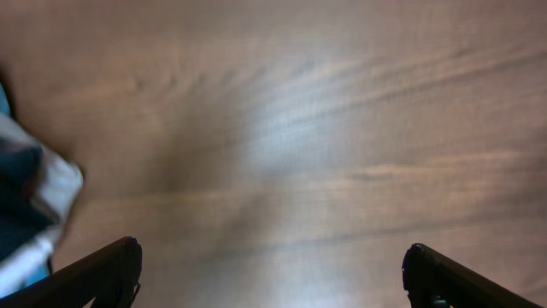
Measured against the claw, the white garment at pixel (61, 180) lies left.
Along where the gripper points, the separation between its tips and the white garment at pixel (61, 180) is 14.5 cm.
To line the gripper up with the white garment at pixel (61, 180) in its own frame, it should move 19.5 cm to the left and 6.0 cm down.
